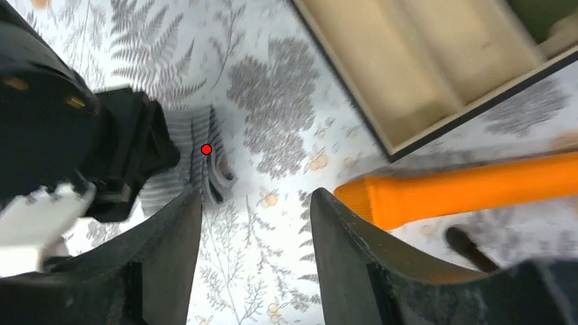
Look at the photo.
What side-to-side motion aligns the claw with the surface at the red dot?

Left 50 mm

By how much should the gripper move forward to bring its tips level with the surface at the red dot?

About 161 mm

